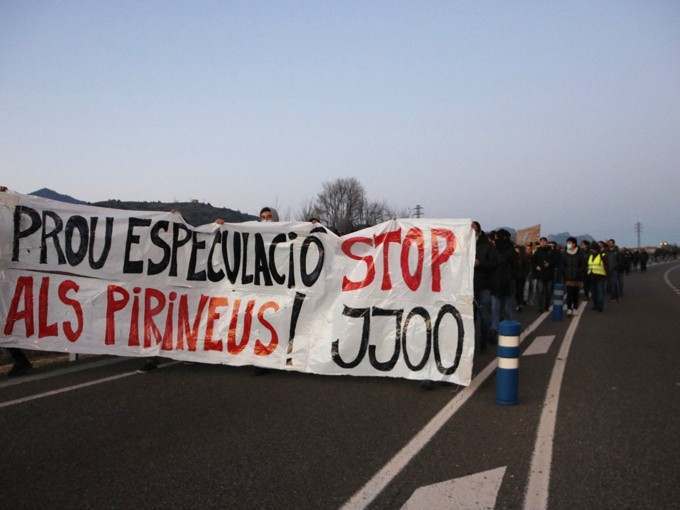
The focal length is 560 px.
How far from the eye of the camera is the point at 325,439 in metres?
4.56

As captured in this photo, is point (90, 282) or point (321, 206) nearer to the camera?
point (90, 282)

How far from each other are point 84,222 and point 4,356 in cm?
395

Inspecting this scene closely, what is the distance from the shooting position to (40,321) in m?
7.01

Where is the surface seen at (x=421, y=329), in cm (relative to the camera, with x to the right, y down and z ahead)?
(92, 85, 637)

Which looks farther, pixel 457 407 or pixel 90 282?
pixel 90 282

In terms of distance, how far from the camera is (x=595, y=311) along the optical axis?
15.5 m

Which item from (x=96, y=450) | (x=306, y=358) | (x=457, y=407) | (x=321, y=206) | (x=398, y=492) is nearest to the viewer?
(x=398, y=492)

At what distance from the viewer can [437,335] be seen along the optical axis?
6298 millimetres

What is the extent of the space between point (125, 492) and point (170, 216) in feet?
14.5

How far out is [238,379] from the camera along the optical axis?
671 cm

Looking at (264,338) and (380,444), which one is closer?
(380,444)

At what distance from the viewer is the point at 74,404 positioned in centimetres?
552

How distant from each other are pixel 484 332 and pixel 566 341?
2.17 m

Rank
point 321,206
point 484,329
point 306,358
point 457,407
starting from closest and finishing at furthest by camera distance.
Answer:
point 457,407
point 306,358
point 484,329
point 321,206

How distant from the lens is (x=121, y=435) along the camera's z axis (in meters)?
4.60

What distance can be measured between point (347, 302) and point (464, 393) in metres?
1.68

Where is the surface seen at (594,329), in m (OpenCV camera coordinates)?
(5.29, 1.54, 11.75)

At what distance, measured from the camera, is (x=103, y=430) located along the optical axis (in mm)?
4728

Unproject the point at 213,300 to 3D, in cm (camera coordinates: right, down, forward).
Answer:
(-160, 58, 708)

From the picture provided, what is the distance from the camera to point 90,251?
715 cm

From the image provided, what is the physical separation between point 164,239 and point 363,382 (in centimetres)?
316

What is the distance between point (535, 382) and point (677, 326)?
23.5 ft
